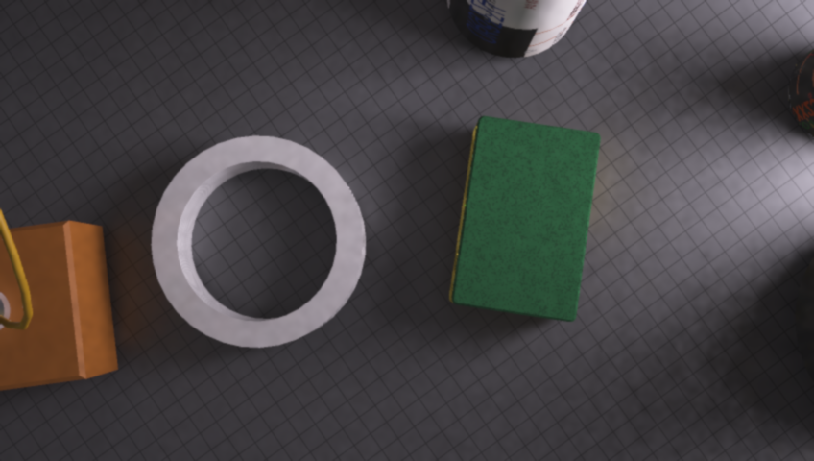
**What's the depth of the point at (632, 200) in this frame in cm?**
Close to 40.1 cm.

**How far into the scene is the sponge @ (525, 218), counting from the camera in cm?**
Around 36.9 cm.

**Say which is nearer to the lens: the point at (489, 1) or the point at (795, 157).**
It looks like the point at (489, 1) is nearer.

**How far back from the lens is the point at (533, 264) in cm?**
That's 36.8 cm.

**Could you estimate how far the point at (264, 172) is from the camera in cm?**
40.3 cm.

**Estimate how far from the lens the point at (485, 37) is. Report lengths in cm.**
It's 38.0 cm away.

**Could you estimate how far the point at (625, 207) is from the camera in cm?**
That's 40.1 cm.

